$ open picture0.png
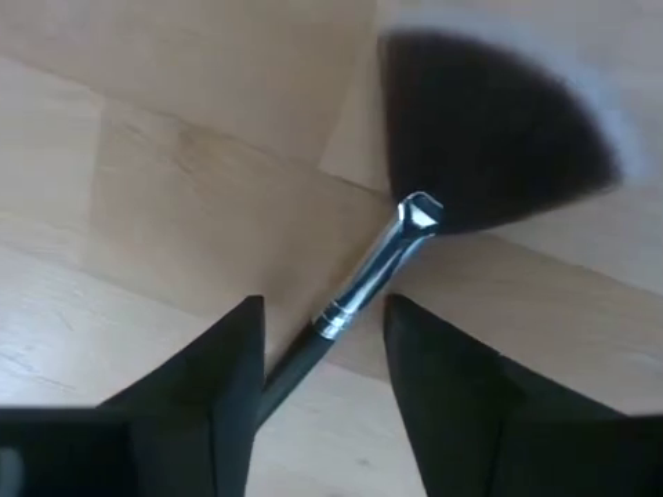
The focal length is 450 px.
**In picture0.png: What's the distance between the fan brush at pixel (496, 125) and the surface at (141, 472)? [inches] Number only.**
2.5

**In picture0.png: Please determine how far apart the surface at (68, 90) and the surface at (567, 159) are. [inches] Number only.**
3.0

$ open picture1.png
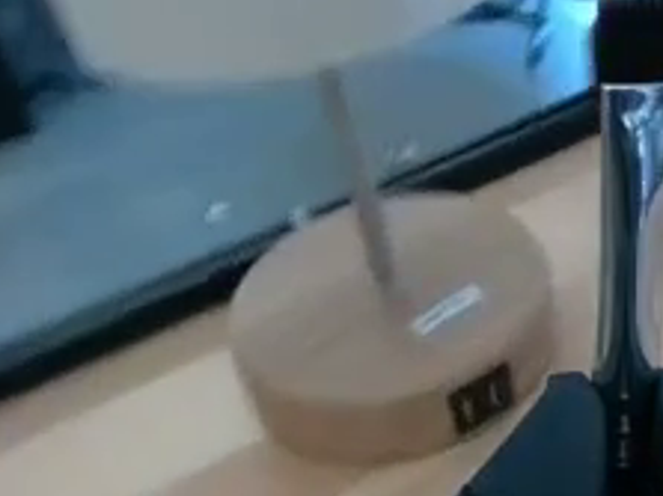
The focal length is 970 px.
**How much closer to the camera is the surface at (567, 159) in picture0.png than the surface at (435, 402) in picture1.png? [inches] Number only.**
11.5

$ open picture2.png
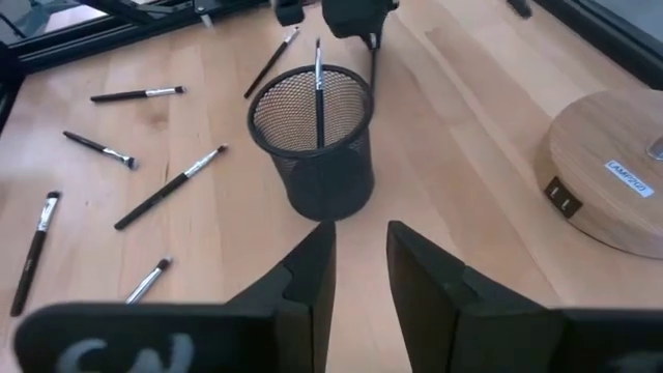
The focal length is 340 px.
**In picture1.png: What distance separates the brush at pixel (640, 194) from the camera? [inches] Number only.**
3.7

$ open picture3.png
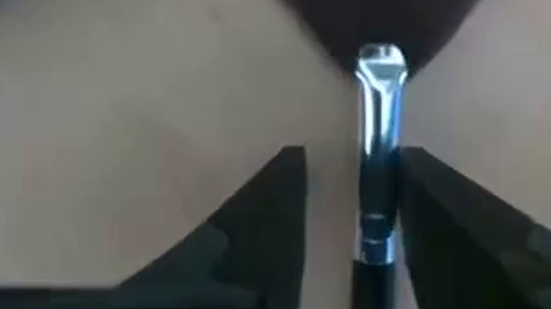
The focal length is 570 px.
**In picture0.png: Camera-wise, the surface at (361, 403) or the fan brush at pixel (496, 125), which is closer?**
fan brush at pixel (496, 125)

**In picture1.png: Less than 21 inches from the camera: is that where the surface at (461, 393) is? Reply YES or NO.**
YES

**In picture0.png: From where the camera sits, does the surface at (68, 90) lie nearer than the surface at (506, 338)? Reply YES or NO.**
YES

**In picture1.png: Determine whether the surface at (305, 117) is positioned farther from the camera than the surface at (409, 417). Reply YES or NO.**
YES

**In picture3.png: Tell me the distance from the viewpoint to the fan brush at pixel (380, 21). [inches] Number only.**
3.8

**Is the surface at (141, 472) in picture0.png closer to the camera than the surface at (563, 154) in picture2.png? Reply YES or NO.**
YES

